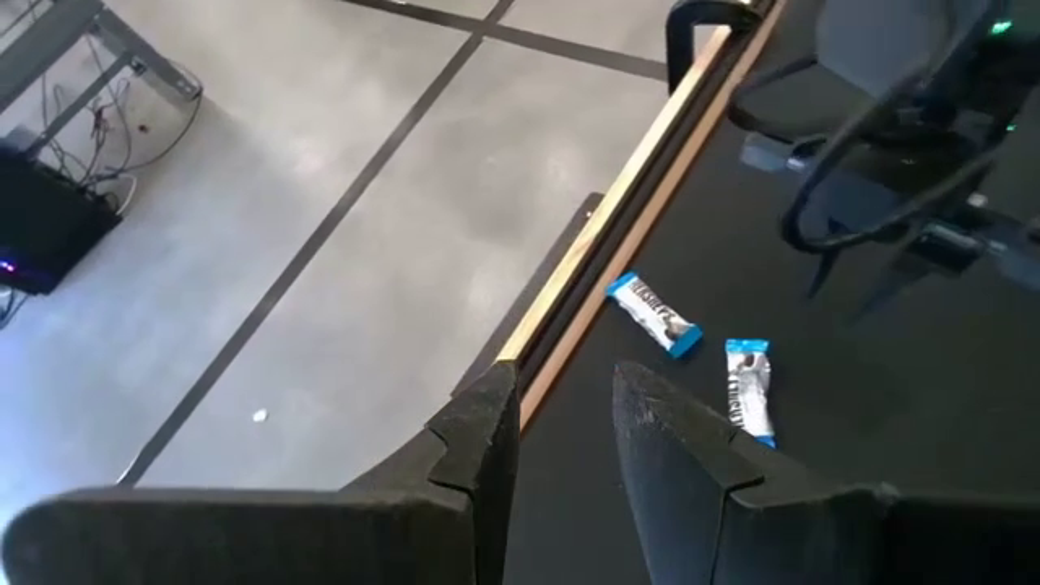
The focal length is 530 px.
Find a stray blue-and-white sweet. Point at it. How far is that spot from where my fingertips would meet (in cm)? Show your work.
Where the fingertips would meet: pixel (572, 389), depth ≈ 11.0 cm
Stray blue-and-white sweet: pixel (673, 332), depth ≈ 44.9 cm
Ahead = object depth - fingertip depth = 44.9 - 11.0 = 33.9 cm
Right of the fingertips ≈ 11.8 cm
Down from the fingertips ≈ 1.1 cm
Distance = √(ahead² + right² + down²) = √(33.9² + 11.8² + 1.1²) = 35.9 cm
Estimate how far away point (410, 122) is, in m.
1.998
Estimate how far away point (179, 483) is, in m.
1.624
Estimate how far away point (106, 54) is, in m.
2.381
